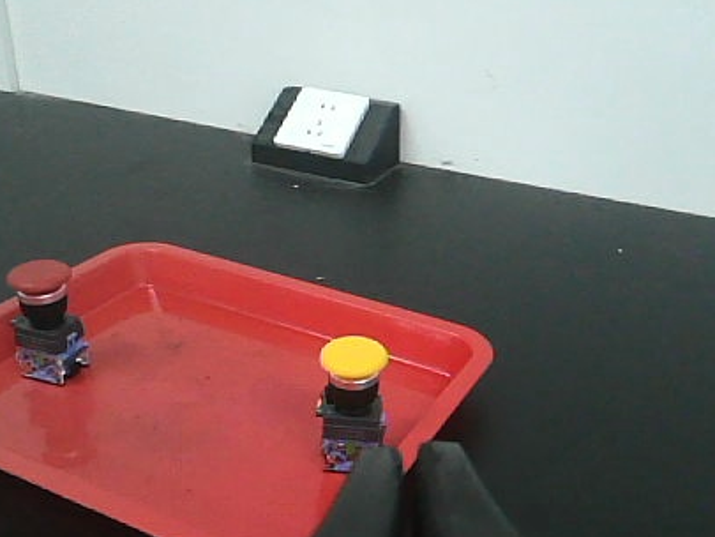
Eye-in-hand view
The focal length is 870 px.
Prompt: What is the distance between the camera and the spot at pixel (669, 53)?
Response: 84.1 centimetres.

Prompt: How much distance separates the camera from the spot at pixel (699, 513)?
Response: 49.1 centimetres.

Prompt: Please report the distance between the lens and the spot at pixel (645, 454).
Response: 53.8 centimetres.

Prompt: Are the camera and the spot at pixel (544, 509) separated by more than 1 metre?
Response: No.

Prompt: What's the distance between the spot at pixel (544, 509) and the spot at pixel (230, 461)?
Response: 18.6 centimetres.

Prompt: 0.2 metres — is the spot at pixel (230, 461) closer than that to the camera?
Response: No.

